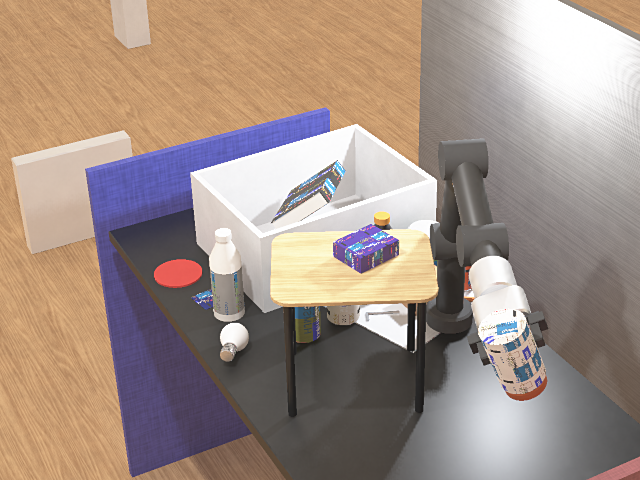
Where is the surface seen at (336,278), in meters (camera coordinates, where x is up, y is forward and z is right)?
(-0.063, 1.954, 0.027)

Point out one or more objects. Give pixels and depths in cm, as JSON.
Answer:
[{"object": "bulb", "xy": [233, 340], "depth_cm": 216.5}, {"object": "book", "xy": [309, 196], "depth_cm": 233.8}]

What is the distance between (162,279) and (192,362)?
0.578 metres

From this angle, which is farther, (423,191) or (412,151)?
(412,151)

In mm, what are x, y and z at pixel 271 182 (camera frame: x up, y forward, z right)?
(122, 2539, -103)

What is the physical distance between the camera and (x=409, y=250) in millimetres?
2020

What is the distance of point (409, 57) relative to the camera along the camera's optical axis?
5211mm

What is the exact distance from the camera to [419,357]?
1977mm

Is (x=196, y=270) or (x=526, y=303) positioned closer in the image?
(x=526, y=303)

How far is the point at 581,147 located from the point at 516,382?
0.758 meters

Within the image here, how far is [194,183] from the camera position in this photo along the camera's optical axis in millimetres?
2432

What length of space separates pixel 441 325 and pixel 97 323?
1638mm

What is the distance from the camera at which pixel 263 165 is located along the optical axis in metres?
2.508

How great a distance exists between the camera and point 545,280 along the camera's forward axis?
2561 millimetres

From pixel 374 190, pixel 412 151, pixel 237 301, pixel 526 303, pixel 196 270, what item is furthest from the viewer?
pixel 412 151

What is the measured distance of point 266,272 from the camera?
7.414 ft

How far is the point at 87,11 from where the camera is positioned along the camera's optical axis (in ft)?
18.945

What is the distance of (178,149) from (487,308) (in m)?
1.066
